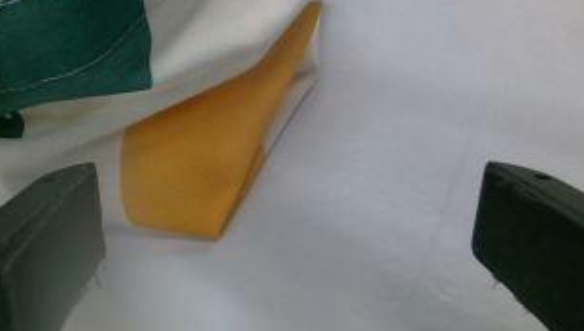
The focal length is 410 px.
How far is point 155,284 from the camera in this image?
0.496 ft

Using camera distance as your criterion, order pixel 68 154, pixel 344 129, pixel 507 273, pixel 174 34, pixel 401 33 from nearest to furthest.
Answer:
pixel 507 273
pixel 174 34
pixel 68 154
pixel 344 129
pixel 401 33

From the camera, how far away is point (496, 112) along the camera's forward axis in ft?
0.558

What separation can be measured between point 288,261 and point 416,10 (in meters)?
0.138

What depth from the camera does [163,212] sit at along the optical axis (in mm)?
152

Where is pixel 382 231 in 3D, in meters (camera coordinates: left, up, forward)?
(-0.032, -0.023, 0.151)

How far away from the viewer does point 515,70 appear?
7.04 inches

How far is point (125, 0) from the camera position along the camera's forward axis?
103 mm

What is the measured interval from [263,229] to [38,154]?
8.8cm

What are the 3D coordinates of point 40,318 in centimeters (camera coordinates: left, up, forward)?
(4.3, -2.6, 6.6)

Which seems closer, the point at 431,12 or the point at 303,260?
the point at 303,260

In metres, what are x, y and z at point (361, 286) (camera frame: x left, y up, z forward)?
(-0.023, -0.041, 0.142)

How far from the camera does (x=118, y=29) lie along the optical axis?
0.350 ft

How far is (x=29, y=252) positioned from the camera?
0.204 ft

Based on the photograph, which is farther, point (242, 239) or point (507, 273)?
point (242, 239)

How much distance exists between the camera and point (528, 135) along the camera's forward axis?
163 millimetres

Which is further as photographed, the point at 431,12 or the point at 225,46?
the point at 431,12

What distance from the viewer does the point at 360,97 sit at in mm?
182

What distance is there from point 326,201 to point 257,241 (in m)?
0.030

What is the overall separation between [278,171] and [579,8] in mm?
151

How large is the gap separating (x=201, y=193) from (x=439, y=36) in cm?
13.0

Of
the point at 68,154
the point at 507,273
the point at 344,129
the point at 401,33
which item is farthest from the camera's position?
the point at 401,33

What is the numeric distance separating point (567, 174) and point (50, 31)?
17.1cm
